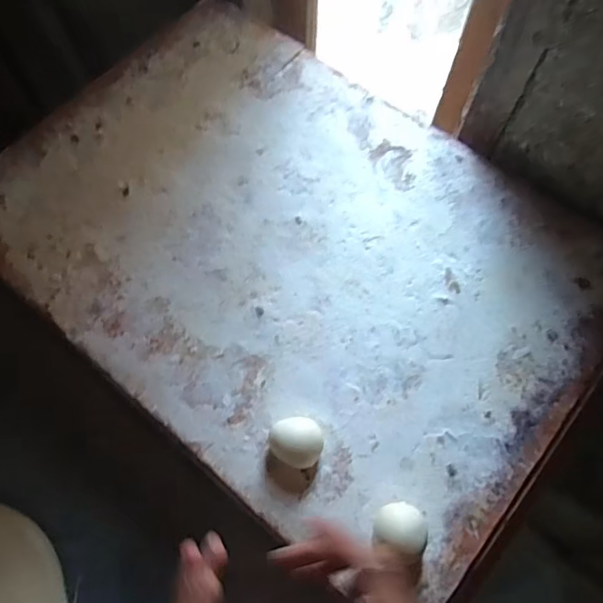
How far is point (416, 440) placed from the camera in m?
0.41

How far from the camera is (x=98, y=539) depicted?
47.4cm

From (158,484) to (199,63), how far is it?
0.49 metres

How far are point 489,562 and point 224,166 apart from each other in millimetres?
1155

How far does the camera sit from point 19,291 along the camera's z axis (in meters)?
0.47

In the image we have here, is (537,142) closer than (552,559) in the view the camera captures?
Yes

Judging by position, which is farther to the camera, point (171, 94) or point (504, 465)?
point (171, 94)

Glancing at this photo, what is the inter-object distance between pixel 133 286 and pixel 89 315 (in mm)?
48

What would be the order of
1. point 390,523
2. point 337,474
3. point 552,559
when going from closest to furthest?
point 390,523 < point 337,474 < point 552,559

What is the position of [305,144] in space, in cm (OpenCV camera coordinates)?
(0.4, -17.3, 55.4)

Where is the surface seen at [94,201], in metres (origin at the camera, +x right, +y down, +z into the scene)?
(-0.217, -0.104, 0.518)

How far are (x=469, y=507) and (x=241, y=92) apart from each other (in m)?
0.50

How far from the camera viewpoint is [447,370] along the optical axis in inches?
17.41

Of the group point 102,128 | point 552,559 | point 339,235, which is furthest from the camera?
point 552,559

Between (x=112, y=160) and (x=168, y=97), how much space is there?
0.352 ft

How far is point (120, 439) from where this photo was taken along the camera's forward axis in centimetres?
52.1

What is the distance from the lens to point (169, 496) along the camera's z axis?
0.53 meters

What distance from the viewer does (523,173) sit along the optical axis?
54.5 cm

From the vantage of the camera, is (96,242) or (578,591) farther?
(578,591)

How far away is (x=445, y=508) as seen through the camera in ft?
1.28

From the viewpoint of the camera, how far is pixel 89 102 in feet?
1.90

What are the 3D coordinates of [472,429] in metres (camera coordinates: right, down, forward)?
(0.146, 0.111, 0.419)

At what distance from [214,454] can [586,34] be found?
0.47m
